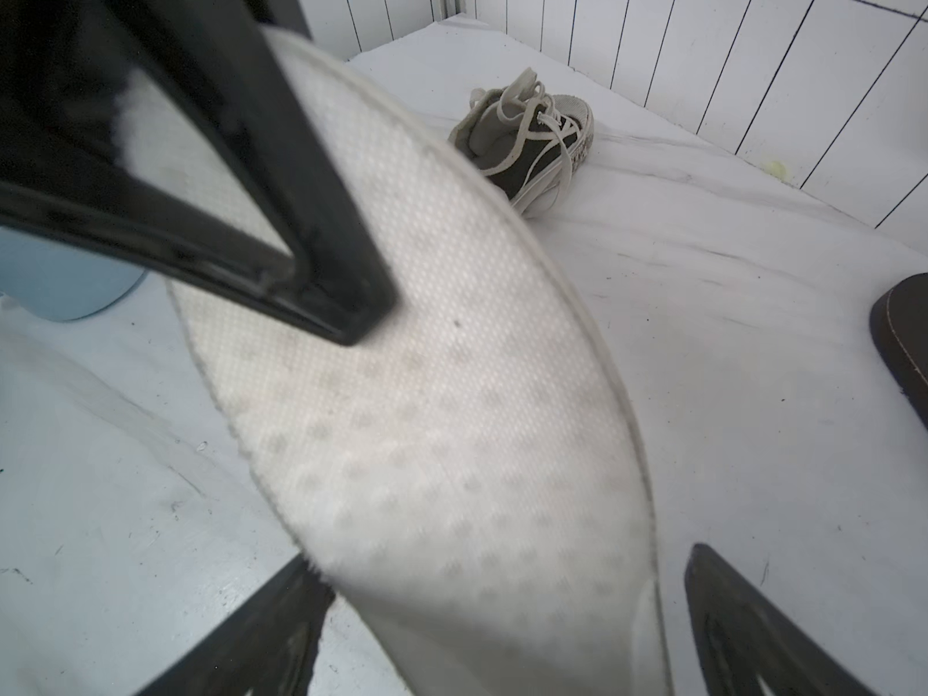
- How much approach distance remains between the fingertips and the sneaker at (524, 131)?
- Estimated 12.1 inches.
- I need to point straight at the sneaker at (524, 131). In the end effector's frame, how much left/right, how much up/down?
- It's 0.6 inches right and 3.6 inches up.
